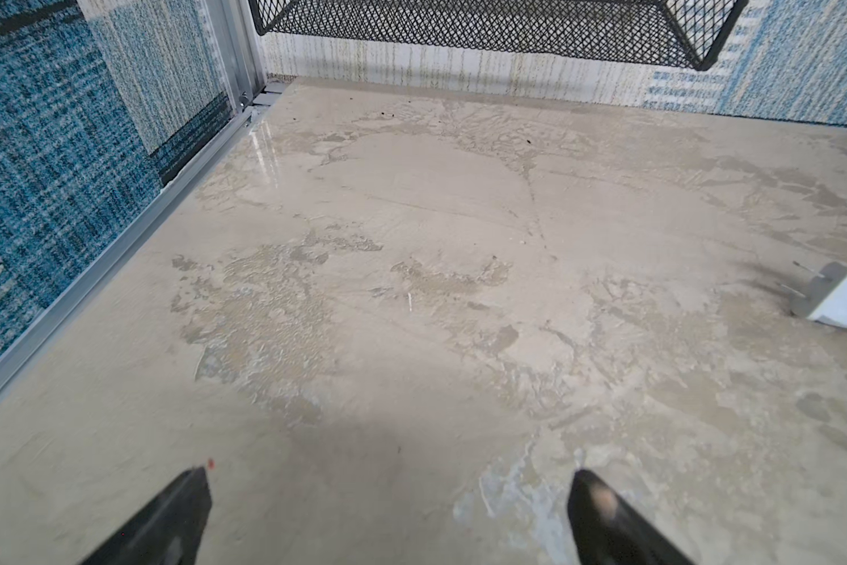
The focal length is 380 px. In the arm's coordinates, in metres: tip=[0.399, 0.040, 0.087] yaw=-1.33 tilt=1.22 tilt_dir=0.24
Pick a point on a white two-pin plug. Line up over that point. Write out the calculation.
White two-pin plug: pixel (839, 300)
Where the gripper would land: (389, 511)
Offset right in the picture ≈ 0.232 m
Offset up in the picture ≈ 0.078 m
Picture right, in the arm's axes = (cos(yaw), sin(yaw)) = (cos(-1.33), sin(-1.33)) = (0.238, -0.971)
Picture up, in the arm's axes = (-sin(yaw), cos(yaw)) = (0.971, 0.238)
Move = offset right · picture right + offset up · picture up = 0.232 · (0.238, -0.971) + 0.078 · (0.971, 0.238) = (0.131, -0.207) m
Target = tip + move = (0.399, 0.040) + (0.131, -0.207) = (0.530, -0.167) m
Distance to move = √(0.131² + (-0.207)²) = 0.245 m
Lined up already (within 0.02 m)? 0.245 ≥ 0.02, so no
